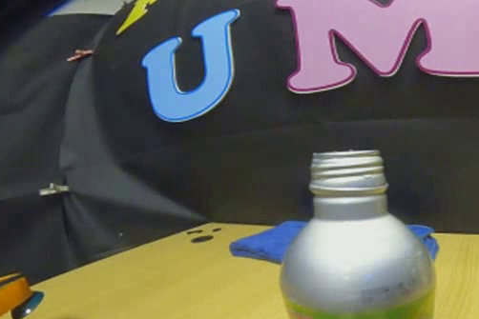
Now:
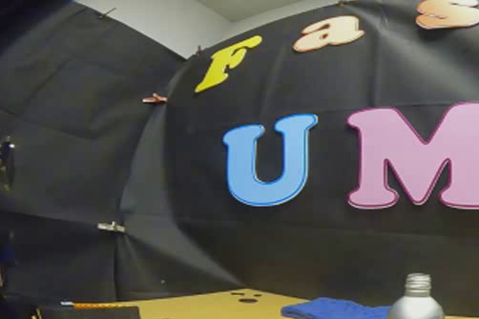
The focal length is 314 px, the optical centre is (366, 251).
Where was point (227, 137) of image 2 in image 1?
[146, 60]
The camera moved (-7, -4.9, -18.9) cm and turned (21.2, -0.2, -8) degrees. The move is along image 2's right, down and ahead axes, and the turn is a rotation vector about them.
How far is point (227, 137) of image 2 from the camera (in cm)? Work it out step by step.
Same point in image 1: (146, 60)
Lens distortion: too large to triangulate
Estimated depth ≈ 100.2 cm
